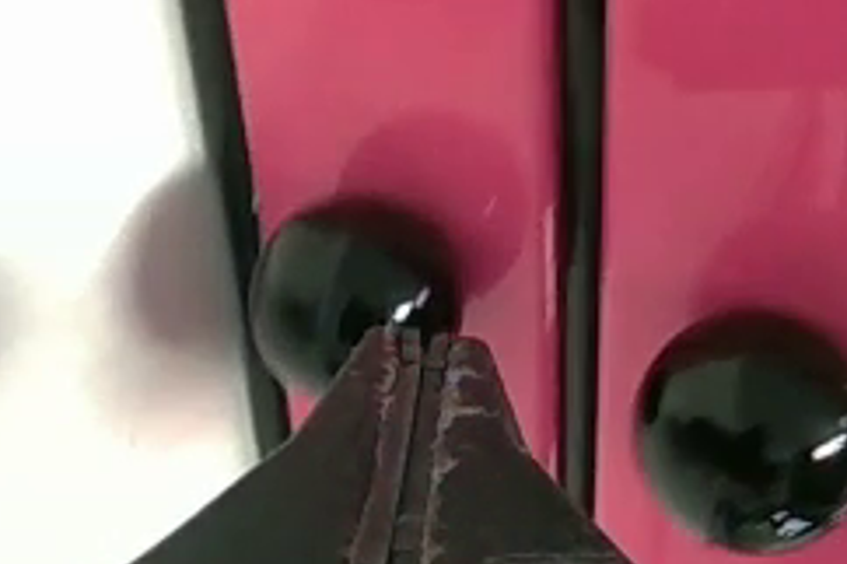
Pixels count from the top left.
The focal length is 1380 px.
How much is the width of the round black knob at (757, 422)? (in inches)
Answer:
1.2 inches
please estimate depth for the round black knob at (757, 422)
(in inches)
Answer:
6.6 inches
